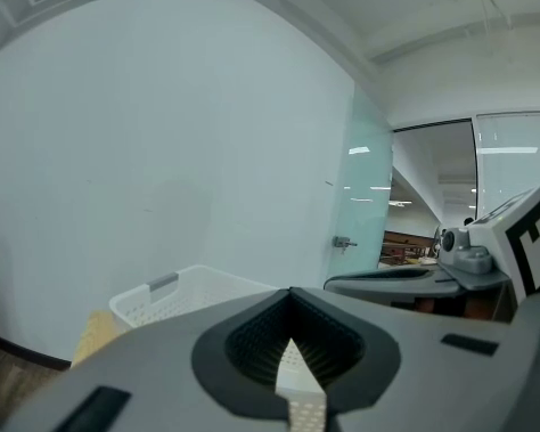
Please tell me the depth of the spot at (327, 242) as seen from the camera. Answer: The range from the camera to the spot at (327, 242) is 49.8in.
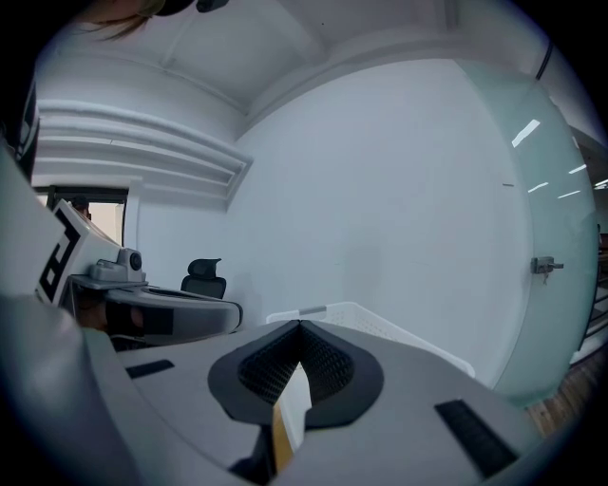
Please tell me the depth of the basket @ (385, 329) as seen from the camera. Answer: The range from the camera to the basket @ (385, 329) is 11.5in.
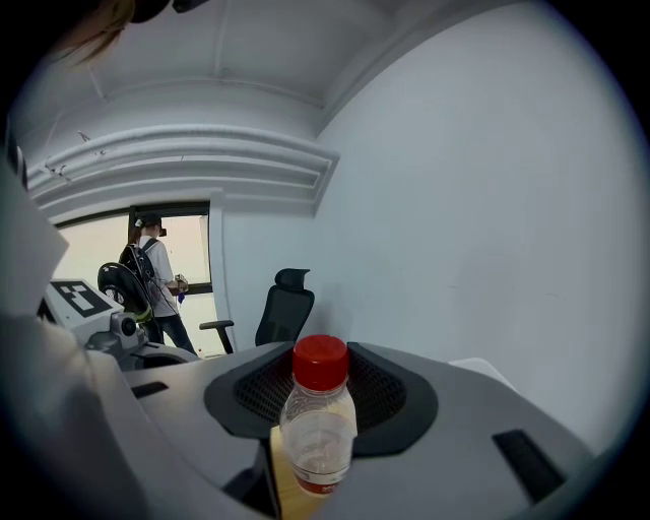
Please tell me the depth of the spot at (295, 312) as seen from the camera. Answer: The range from the camera to the spot at (295, 312) is 38.8in.
